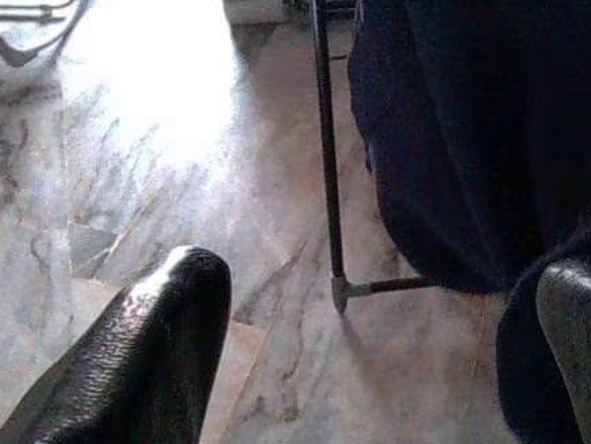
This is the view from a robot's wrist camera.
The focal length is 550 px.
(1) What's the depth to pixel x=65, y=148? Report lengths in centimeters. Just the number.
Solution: 110.3
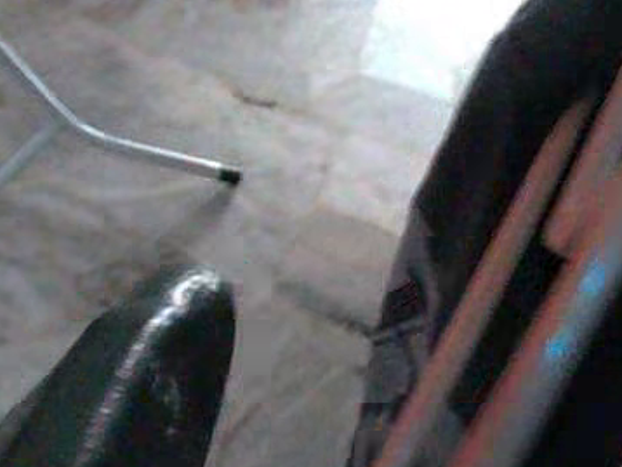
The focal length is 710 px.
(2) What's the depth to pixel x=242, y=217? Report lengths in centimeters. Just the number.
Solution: 100.6
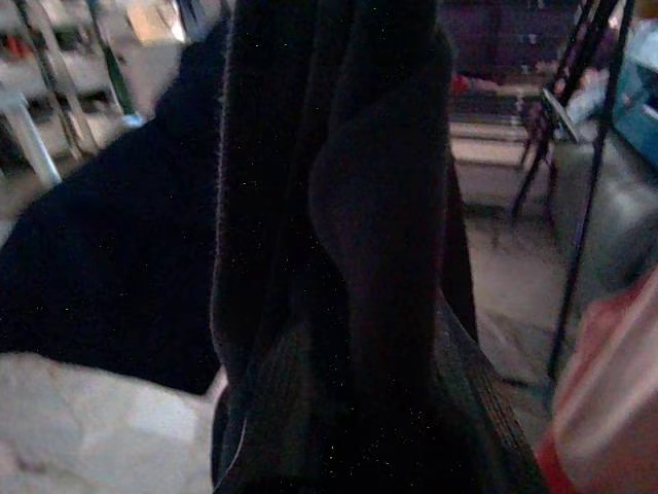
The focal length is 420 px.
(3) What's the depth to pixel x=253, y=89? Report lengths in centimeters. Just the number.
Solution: 7.6
